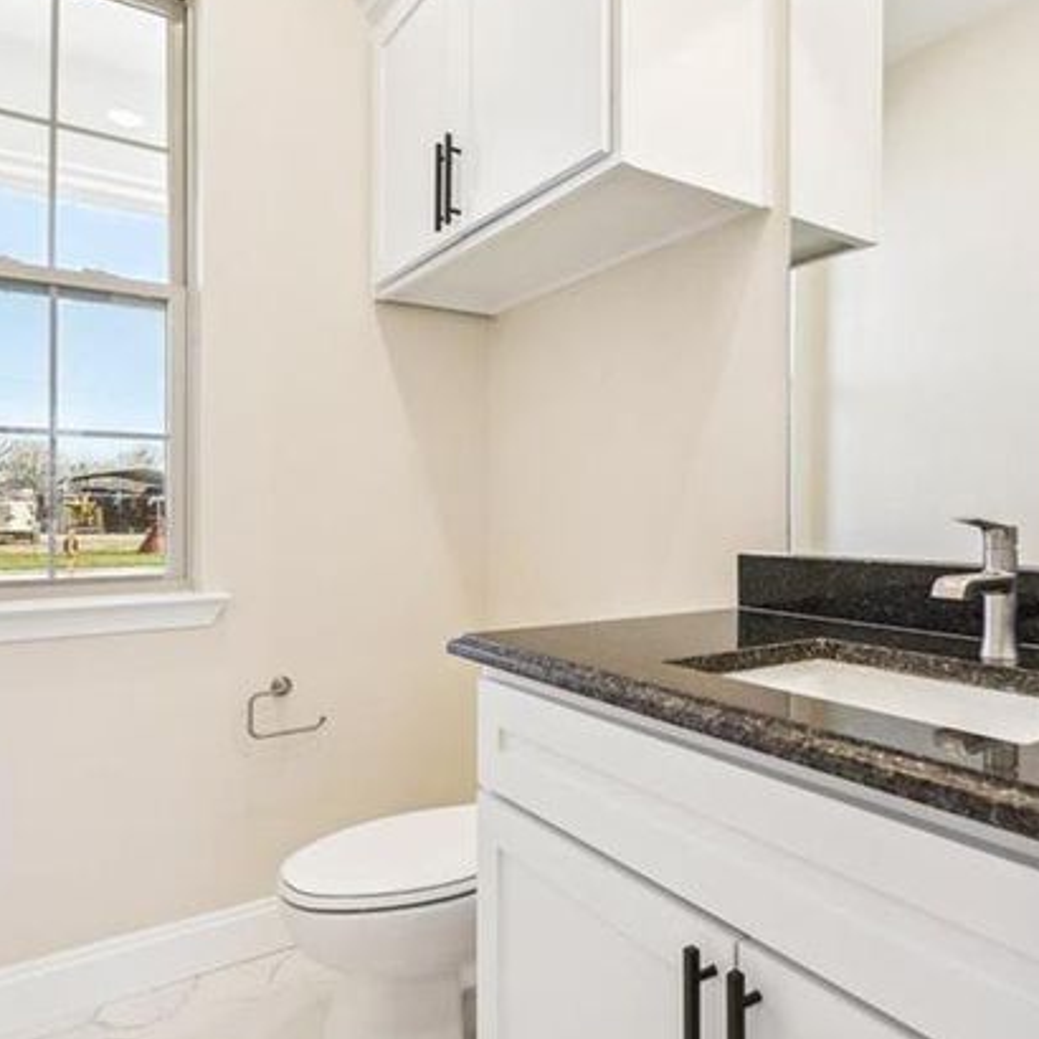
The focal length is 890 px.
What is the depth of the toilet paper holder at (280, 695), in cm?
221.9
